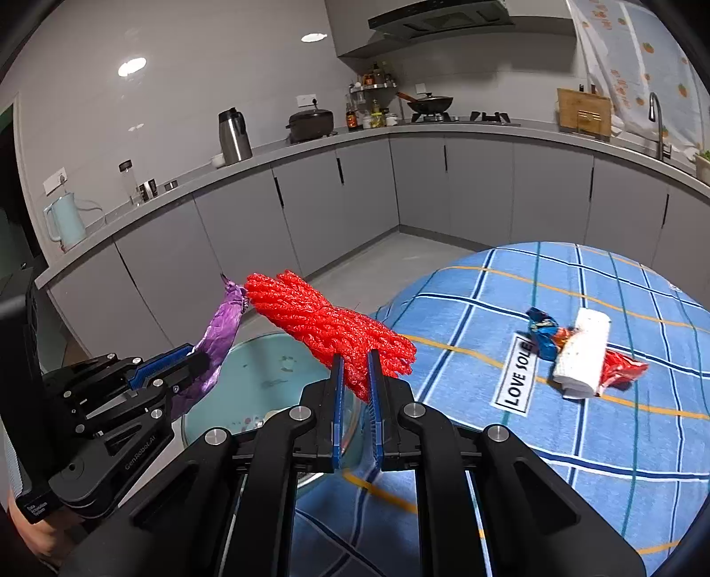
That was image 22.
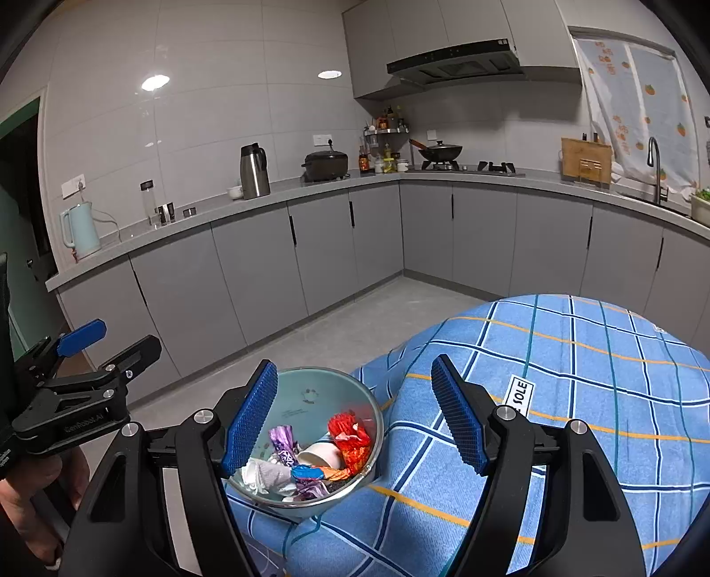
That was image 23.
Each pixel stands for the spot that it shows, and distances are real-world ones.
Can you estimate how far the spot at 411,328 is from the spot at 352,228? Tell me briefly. About 0.67 m apart.
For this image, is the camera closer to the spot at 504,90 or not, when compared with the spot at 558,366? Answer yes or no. No
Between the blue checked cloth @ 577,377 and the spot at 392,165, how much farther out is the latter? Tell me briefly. Roughly 1.57 m.
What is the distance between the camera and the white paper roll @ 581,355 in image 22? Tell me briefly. I'd say 0.18 m.
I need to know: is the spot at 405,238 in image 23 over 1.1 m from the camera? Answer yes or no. Yes
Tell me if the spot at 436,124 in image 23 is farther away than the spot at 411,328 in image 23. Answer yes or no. Yes
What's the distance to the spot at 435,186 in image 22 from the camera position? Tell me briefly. Estimated at 1.53 m.
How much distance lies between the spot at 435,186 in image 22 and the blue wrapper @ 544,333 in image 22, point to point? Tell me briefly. About 1.51 m, straight-line.
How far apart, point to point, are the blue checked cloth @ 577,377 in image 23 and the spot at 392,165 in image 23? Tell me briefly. The distance is about 1.88 m.
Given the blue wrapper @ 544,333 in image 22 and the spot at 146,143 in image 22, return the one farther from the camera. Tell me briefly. Probably the spot at 146,143 in image 22.
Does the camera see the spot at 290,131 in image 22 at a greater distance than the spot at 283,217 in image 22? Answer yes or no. Yes
